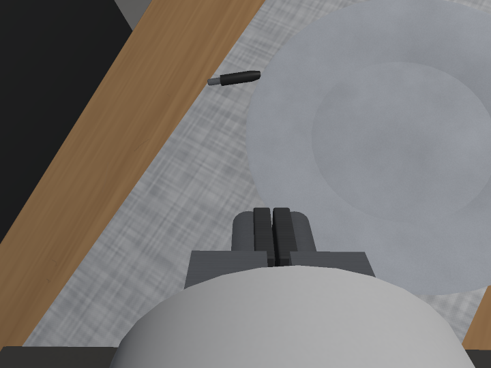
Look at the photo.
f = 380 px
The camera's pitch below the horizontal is 70°.
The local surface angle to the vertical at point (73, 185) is 90°.
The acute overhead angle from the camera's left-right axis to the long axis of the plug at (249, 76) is 4°.
